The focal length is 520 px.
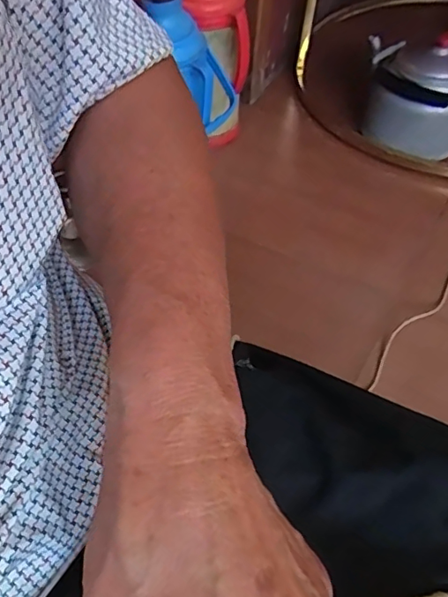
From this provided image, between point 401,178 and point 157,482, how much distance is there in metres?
1.145

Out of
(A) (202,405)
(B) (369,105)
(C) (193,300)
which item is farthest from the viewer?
(B) (369,105)

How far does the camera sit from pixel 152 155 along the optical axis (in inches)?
10.55

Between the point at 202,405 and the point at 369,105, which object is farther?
the point at 369,105

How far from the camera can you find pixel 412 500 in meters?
0.270

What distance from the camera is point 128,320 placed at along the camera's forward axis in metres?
0.204

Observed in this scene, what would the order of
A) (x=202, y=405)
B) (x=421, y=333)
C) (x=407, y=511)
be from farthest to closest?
1. (x=421, y=333)
2. (x=407, y=511)
3. (x=202, y=405)

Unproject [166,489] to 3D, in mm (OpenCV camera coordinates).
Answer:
(-20, 64, 168)

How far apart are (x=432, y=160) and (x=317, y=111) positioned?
0.928 feet

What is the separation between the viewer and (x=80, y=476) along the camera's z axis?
10.83 inches

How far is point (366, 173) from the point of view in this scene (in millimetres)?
1186

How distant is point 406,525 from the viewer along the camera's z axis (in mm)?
270

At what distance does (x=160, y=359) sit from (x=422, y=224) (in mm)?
1067

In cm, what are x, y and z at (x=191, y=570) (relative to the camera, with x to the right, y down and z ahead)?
(-1.1, 8.6, 15.6)

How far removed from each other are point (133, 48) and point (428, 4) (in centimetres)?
166.1

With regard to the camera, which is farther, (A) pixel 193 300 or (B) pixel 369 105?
(B) pixel 369 105

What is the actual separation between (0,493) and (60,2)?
0.225 metres

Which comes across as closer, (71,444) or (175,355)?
(175,355)

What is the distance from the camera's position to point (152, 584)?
0.507 feet

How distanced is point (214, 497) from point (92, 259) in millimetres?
159

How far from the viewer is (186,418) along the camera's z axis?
18.2 centimetres

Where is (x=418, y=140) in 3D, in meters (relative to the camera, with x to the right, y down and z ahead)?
(0.408, -0.332, 1.229)

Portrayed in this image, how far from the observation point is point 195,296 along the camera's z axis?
0.717 feet
